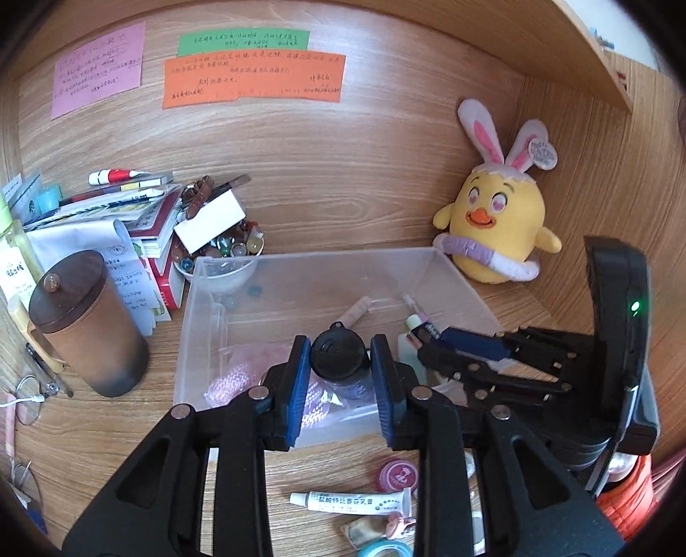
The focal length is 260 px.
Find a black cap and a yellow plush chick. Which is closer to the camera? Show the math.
Black cap: at (339, 352), depth ≈ 10.6 cm
Yellow plush chick: at (496, 213), depth ≈ 30.0 cm
Comparison: 10.6 < 30.0
Closer to the camera: black cap
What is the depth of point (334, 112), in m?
0.274
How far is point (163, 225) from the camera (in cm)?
20.1
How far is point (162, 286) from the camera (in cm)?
22.2
